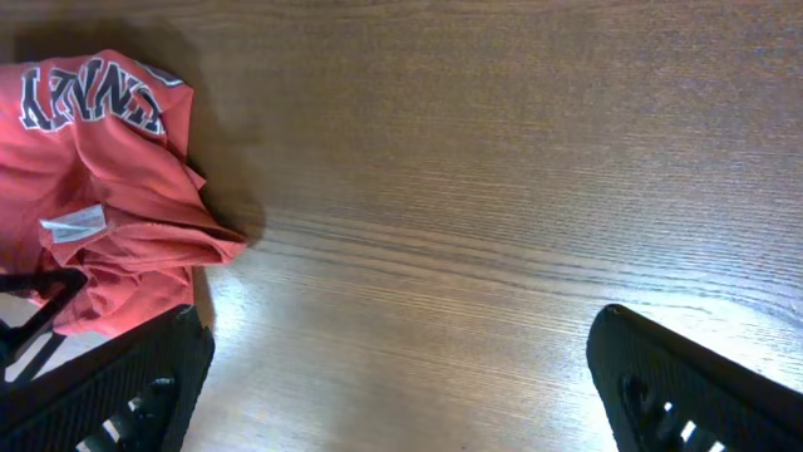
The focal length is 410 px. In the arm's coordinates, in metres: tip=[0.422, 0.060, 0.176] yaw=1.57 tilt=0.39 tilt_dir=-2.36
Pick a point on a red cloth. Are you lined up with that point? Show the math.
Red cloth: at (93, 108)
Spot straight below the gripper: (477, 235)
Offset right in the picture ~ -0.263 m
Offset up in the picture ~ 0.085 m
Picture right, in the arm's axes = (cos(yaw), sin(yaw)) = (cos(1.57), sin(1.57)) = (0.001, 1.000)
Picture up, in the arm's axes = (-sin(yaw), cos(yaw)) = (-1.000, 0.001)
Move = offset right * picture right + offset up * picture up = -0.263 * (0.001, 1.000) + 0.085 * (-1.000, 0.001) = (-0.085, -0.263) m
Target = tip + move = (0.422, 0.060) + (-0.085, -0.263) = (0.337, -0.203) m
Length of the move = sqrt((-0.085)**2 + (-0.263)**2) = 0.276 m
Lined up (within 0.02 m)? 0.276 >= 0.02, so no
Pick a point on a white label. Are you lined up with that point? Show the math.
White label: at (79, 225)
Spot straight below the gripper: (477, 235)
Offset right in the picture ~ -0.286 m
Offset up in the picture ~ 0.001 m
Picture right, in the arm's axes = (cos(yaw), sin(yaw)) = (cos(1.57), sin(1.57)) = (0.001, 1.000)
Picture up, in the arm's axes = (-sin(yaw), cos(yaw)) = (-1.000, 0.001)
Move = offset right * picture right + offset up * picture up = -0.286 * (0.001, 1.000) + 0.001 * (-1.000, 0.001) = (-0.001, -0.286) m
Target = tip + move = (0.422, 0.060) + (-0.001, -0.286) = (0.421, -0.226) m
Length of the move = sqrt((-0.001)**2 + (-0.286)**2) = 0.286 m
Lined up (within 0.02 m)? 0.286 >= 0.02, so no
